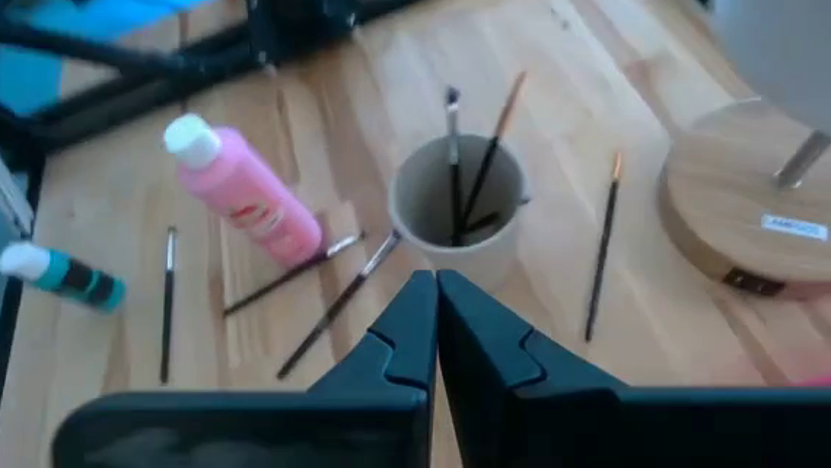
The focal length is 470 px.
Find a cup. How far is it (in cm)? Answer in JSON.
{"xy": [483, 258], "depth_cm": 28.0}
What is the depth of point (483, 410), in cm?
6.8
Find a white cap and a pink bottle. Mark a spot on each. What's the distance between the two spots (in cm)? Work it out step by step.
White cap: at (191, 139), depth ≈ 28.3 cm
Pink bottle: at (228, 177), depth ≈ 30.0 cm
Gap across the image ≈ 2.7 cm
Depth gap = 30.0 - 28.3 = 1.7 cm
Distance = √(gap across the image² + depth gap²) = √(2.7² + 1.7²) = 3.2 cm
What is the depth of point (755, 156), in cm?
32.0
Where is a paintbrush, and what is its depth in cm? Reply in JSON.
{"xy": [506, 115], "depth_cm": 41.9}
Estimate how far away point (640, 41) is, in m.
0.43
